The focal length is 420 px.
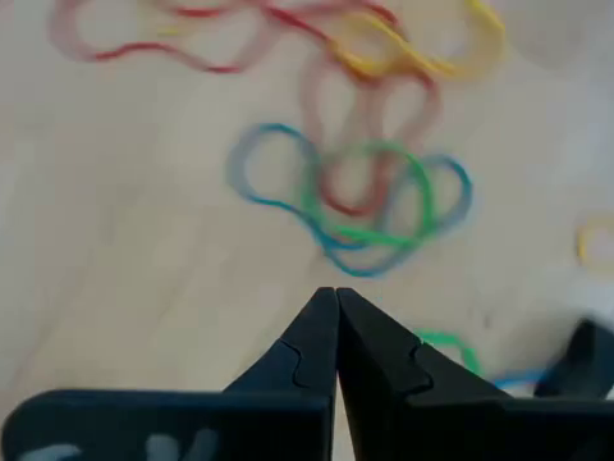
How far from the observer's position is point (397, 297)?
0.692ft

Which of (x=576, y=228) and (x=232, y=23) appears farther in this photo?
(x=576, y=228)

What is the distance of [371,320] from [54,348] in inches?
7.60

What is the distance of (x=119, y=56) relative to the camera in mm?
190

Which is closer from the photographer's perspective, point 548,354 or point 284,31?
point 284,31

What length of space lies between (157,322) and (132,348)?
0.020 m

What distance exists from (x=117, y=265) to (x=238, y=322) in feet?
0.221

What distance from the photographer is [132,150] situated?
19.5 cm

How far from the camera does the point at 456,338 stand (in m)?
0.215

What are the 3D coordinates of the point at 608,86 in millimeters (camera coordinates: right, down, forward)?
(142, -68, 203)

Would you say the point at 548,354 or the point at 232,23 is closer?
the point at 232,23

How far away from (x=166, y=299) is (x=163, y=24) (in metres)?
0.131

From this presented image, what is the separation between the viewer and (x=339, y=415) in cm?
21.8

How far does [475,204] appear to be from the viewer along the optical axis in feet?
0.678

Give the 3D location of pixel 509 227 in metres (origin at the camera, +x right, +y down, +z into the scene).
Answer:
(0.099, -0.002, 0.209)

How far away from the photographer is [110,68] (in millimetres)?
190

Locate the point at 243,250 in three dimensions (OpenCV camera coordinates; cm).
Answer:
(-3.2, 1.0, 20.4)

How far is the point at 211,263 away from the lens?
0.204 metres

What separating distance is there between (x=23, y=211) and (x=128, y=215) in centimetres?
5.3

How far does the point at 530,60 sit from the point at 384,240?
107 mm

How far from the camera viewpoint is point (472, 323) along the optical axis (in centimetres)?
21.4
